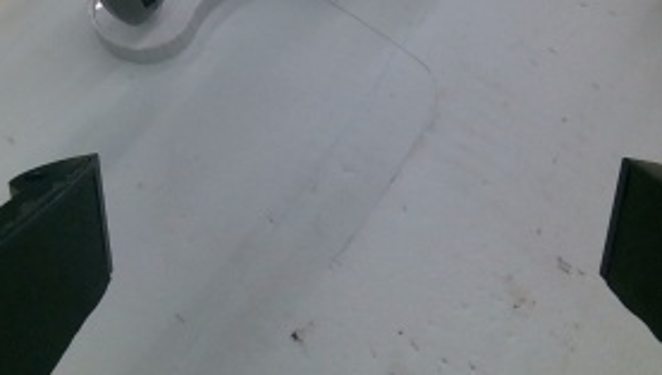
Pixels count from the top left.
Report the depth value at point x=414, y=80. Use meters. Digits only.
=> 0.308
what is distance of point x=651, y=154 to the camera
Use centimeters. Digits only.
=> 31.7
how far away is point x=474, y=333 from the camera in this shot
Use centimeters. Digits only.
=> 27.0
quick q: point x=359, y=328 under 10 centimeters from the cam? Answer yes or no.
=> No.
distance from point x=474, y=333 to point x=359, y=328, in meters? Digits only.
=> 0.058
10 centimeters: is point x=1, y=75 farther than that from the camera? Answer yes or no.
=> Yes.
